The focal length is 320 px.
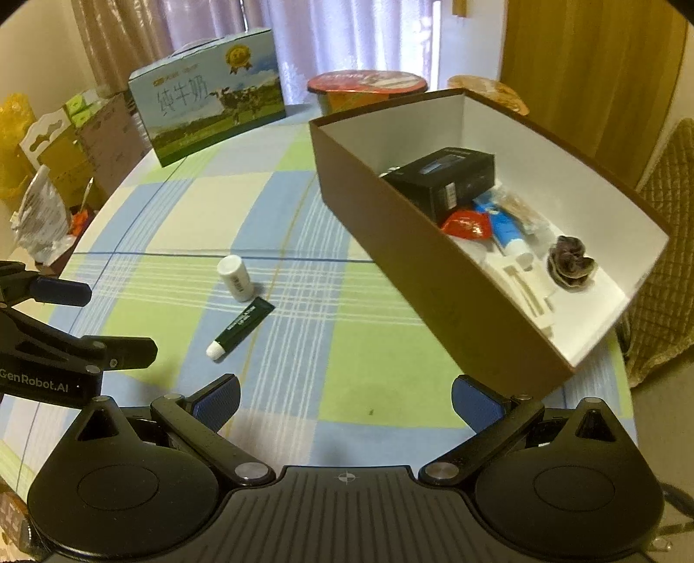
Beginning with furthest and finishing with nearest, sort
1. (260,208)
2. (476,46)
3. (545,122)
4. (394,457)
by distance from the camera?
(476,46) → (545,122) → (260,208) → (394,457)

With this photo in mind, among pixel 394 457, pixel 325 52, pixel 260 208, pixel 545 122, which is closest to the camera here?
pixel 394 457

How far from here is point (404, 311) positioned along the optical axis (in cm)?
30.9

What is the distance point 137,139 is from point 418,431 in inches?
59.80

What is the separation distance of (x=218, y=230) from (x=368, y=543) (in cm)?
42.3

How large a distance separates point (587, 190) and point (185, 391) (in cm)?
48.1

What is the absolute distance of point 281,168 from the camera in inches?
18.51

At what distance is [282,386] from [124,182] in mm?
563

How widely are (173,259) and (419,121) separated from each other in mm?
379

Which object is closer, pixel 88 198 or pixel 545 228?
pixel 545 228

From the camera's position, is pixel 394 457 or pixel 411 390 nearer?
pixel 394 457

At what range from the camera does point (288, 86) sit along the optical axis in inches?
48.28

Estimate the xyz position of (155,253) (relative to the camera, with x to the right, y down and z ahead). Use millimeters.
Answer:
(-261, -66, 390)

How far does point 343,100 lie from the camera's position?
1.524 ft

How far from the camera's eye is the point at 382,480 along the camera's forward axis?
56mm

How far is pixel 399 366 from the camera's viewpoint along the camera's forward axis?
277mm

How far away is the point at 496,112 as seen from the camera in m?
0.345

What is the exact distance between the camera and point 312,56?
3.640 ft

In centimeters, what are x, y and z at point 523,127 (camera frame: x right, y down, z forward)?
(22.2, -21.8, 32.0)

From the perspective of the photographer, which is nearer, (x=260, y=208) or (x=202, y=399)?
(x=202, y=399)

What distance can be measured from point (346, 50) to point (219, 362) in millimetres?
1363

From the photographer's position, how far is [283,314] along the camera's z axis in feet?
1.047

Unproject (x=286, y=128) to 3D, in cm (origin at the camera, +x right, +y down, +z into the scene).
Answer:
(-11.3, -33.3, 55.5)
